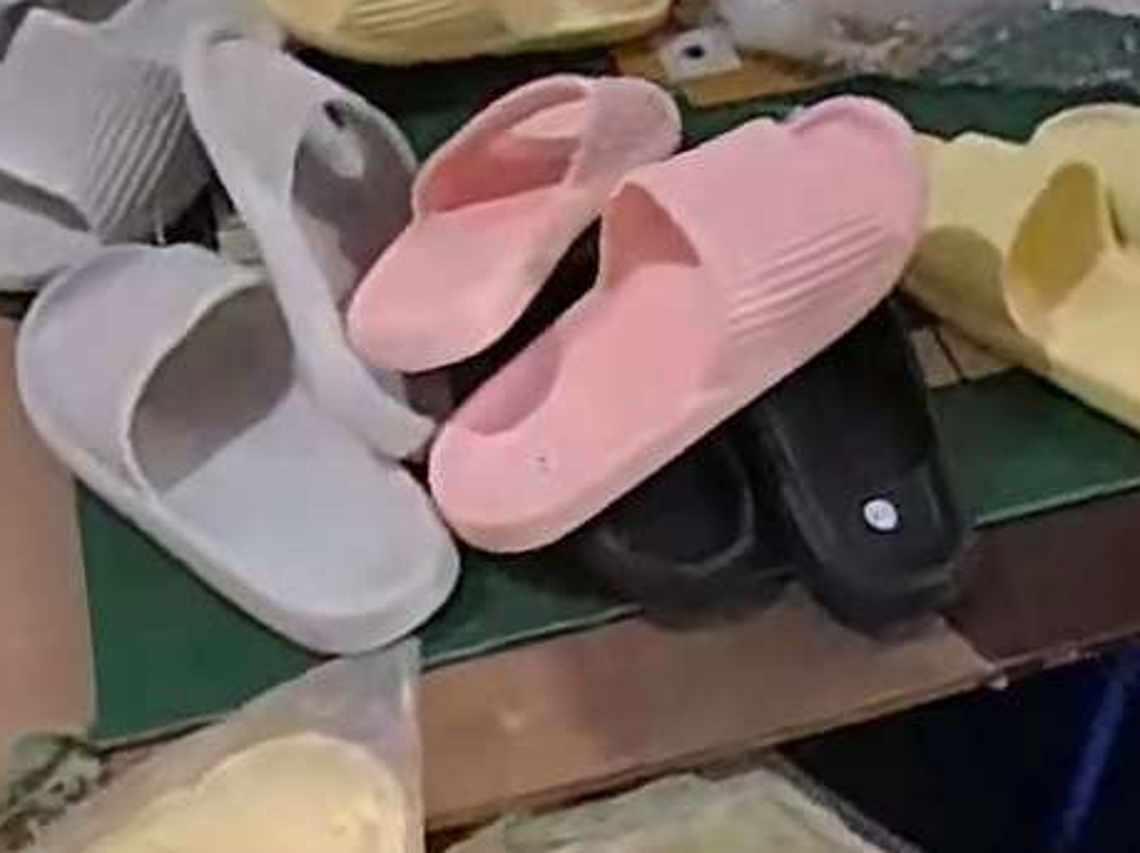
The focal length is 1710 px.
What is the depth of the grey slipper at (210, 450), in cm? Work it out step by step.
Edge pixels: (81, 262), (372, 651)
True size across the line of sight: about 21.7 cm
Size in pixels = sqrt((372 - 81)^2 + (651 - 262)^2) = 486 px
Distance from the camera = focal length * true size / size in pixels = 1710 * 21.7 / 486 = 76.4 cm
